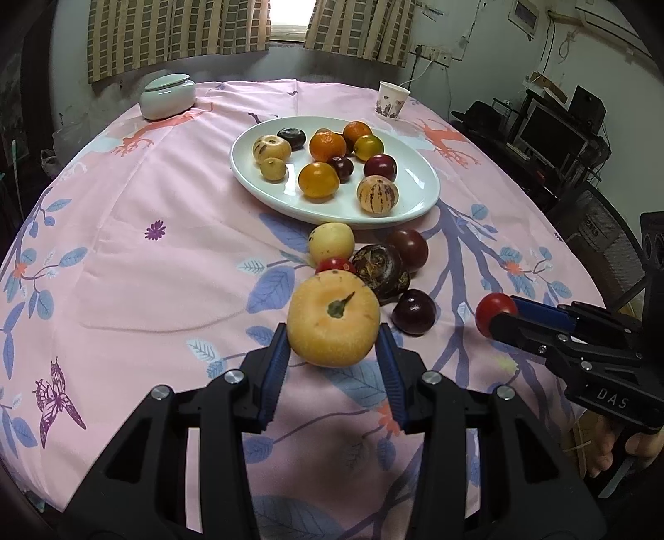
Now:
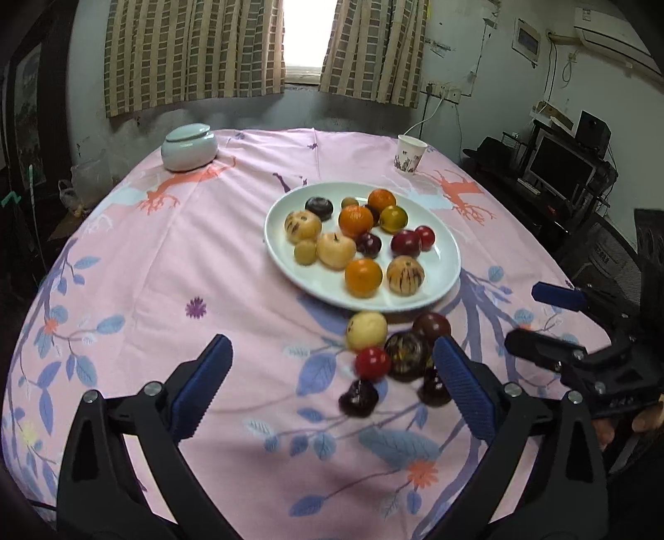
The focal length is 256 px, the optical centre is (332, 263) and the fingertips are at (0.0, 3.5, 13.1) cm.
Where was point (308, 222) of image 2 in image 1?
[276, 145]
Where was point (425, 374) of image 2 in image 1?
[397, 293]
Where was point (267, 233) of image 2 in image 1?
[233, 156]
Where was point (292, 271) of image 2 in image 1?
[255, 187]
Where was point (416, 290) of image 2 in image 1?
[389, 210]
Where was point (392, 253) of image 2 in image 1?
[365, 176]
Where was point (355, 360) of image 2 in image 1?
[315, 272]
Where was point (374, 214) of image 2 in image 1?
[347, 142]
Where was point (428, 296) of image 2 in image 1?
[402, 217]
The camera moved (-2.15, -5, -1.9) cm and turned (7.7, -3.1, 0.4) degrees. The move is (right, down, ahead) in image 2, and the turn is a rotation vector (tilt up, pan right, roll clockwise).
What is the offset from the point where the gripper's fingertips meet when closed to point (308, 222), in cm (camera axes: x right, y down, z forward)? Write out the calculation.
Match in image 1: (276, 145)
Lens distortion: too large to triangulate
Estimated depth ≈ 30.6 cm
Right of the camera = (x − centre x) × depth / focal length = (308 − 332) × 30.6 / 256 = -2.9 cm
Down from the camera = (y − centre y) × depth / focal length = (222 − 263) × 30.6 / 256 = -4.9 cm
Offset = (right, down, depth) − fingertips = (-2.9, -4.9, 30.6) − (0.0, 3.5, 13.1) = (-2.9, -8.4, 17.5) cm
Would the fingertips close on that exact spot? no
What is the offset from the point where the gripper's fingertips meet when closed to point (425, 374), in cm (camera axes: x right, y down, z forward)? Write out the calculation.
Match in image 1: (397, 293)
Lens distortion: too large to triangulate
Estimated depth ≈ 19.7 cm
Right of the camera ≈ 8.1 cm
Down from the camera ≈ 9.6 cm
Offset = (right, down, depth) − fingertips = (8.1, 9.6, 19.7) − (0.0, 3.5, 13.1) = (8.1, 6.1, 6.6) cm
Would the fingertips close on that exact spot? no
